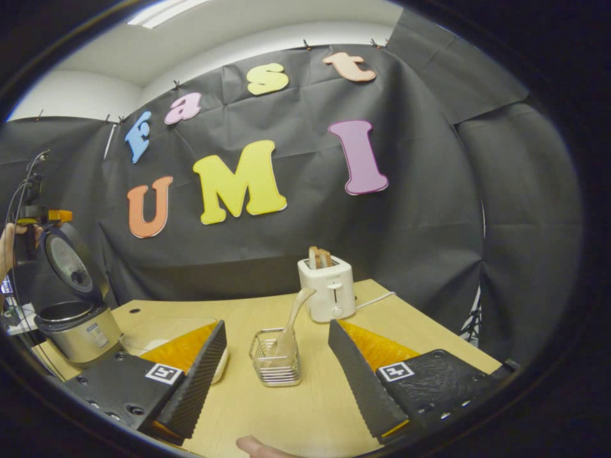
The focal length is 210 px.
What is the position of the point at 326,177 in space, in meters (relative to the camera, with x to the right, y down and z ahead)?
(0.076, -0.200, 0.692)

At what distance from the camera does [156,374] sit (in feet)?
0.156

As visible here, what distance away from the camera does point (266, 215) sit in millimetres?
732

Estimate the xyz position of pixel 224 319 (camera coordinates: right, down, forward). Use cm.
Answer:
(-24.3, 31.9, 56.0)

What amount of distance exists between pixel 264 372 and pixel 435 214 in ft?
2.464

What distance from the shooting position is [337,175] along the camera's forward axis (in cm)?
68.6

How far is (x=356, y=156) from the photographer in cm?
67.1

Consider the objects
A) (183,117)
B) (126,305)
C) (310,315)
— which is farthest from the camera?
(183,117)

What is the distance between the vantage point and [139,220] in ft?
2.556

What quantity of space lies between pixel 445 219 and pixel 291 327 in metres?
0.684

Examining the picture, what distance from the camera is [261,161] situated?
0.729m

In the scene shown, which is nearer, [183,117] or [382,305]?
[382,305]

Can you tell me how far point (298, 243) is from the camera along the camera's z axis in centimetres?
72.5

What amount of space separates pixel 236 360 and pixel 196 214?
0.653m

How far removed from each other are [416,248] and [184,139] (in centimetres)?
111.5

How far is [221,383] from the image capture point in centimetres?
24.6

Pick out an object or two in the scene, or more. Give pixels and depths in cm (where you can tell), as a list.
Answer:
- white toaster (327, 289): 48.7 cm
- small wire chopstick holder (276, 359)
- dark inner pot (69, 312)
- pale wooden spoon (293, 318): 31.9 cm
- shallow clear container (167, 331)
- pale wooden table (314, 408)
